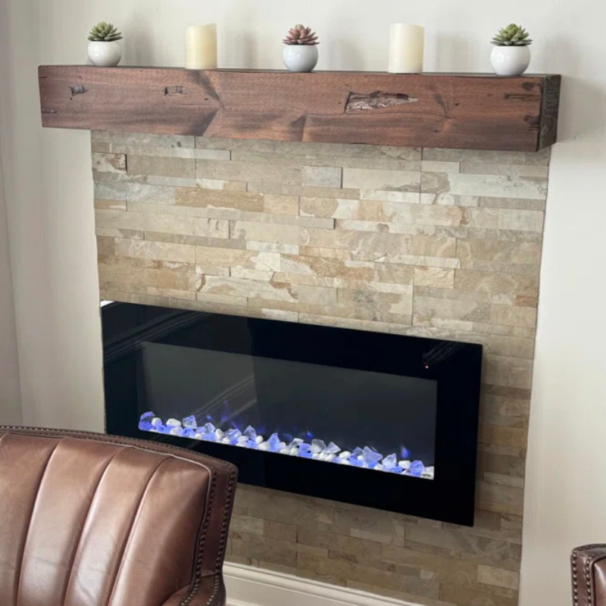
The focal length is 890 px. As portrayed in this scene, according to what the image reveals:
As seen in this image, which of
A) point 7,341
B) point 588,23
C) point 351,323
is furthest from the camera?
point 7,341

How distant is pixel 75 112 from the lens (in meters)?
2.43

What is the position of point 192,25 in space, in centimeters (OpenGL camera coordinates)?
(-31, 77, -247)

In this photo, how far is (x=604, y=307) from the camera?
2.25 m

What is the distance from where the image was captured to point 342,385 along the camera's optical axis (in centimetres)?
251

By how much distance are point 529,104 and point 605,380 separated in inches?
30.2

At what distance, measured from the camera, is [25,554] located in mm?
2004

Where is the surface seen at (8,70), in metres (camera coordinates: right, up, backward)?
(-0.91, 0.72, -2.75)

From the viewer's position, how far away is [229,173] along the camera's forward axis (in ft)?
8.35

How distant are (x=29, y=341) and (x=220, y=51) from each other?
120 cm

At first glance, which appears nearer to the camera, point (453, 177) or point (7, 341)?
point (453, 177)

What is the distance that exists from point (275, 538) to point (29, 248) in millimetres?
1223

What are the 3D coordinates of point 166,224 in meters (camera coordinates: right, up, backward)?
(-0.41, 0.23, -2.66)

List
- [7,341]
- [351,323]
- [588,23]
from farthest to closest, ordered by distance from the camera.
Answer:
[7,341] → [351,323] → [588,23]

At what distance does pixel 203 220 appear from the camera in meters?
2.61

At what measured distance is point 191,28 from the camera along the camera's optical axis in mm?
2303

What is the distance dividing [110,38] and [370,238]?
2.94 ft

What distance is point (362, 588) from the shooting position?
2.71 m

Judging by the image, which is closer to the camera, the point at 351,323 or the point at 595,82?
the point at 595,82

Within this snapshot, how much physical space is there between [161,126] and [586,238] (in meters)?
1.13

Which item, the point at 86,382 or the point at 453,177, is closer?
the point at 453,177

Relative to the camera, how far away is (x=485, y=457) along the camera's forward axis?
2.46 meters

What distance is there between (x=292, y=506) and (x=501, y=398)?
75 cm
